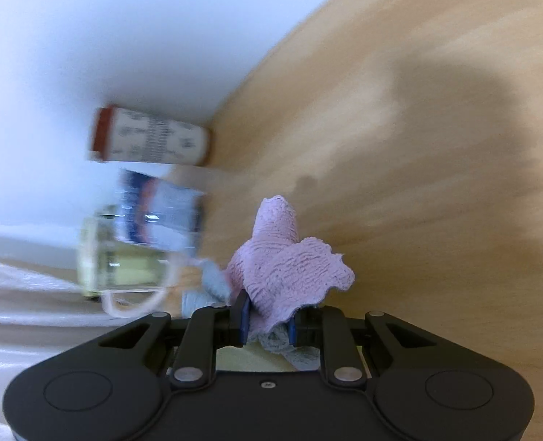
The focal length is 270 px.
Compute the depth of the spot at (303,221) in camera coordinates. 9.0 inches
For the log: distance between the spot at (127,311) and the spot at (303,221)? 18.3 inches
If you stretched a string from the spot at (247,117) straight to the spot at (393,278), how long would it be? 10.0 inches
